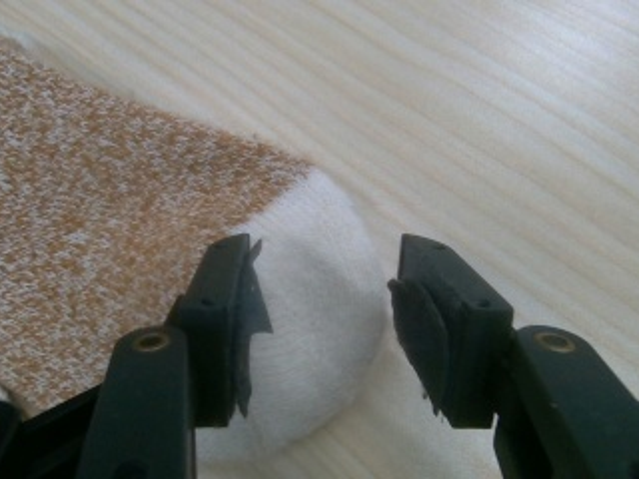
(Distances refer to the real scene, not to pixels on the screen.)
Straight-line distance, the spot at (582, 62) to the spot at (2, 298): 21.2 cm.
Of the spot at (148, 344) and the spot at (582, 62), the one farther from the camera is the spot at (582, 62).
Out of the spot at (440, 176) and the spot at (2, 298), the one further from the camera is the spot at (440, 176).
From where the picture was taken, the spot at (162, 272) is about 10.7 cm away.
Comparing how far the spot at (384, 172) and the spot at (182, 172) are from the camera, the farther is the spot at (384, 172).
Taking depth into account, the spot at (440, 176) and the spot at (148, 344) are 11.8 cm apart.
